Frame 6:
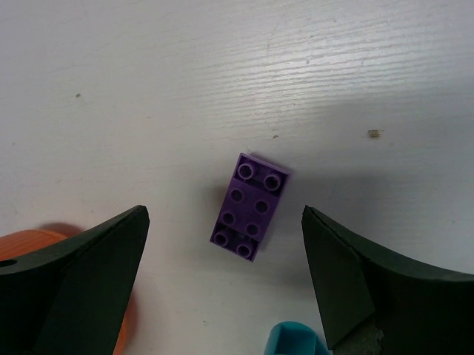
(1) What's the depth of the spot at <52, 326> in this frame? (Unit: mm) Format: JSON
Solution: {"result_mm": 74}
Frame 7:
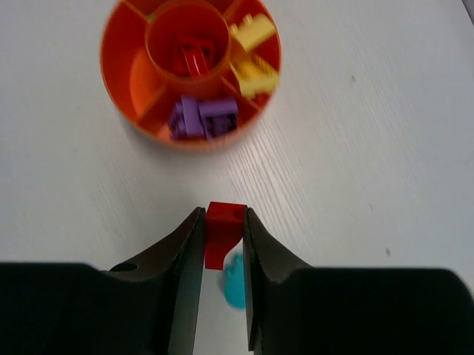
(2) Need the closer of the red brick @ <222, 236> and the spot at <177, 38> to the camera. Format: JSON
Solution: {"result": "red brick @ <222, 236>"}
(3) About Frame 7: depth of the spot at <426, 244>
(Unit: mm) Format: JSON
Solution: {"result_mm": 338}
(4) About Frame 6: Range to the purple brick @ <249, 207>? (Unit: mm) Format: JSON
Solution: {"result_mm": 175}
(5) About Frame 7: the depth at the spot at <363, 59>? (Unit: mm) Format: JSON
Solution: {"result_mm": 341}
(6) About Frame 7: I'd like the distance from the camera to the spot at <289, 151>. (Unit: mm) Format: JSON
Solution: {"result_mm": 333}
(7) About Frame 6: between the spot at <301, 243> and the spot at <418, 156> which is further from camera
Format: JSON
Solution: {"result": "spot at <301, 243>"}
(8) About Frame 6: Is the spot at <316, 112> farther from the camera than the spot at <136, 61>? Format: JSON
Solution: {"result": false}
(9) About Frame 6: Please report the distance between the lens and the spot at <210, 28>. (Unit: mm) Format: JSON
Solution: {"result_mm": 175}
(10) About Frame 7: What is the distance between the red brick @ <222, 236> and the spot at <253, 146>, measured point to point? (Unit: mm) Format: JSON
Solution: {"result_mm": 198}
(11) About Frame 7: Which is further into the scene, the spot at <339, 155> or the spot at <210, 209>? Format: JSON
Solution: {"result": "spot at <339, 155>"}
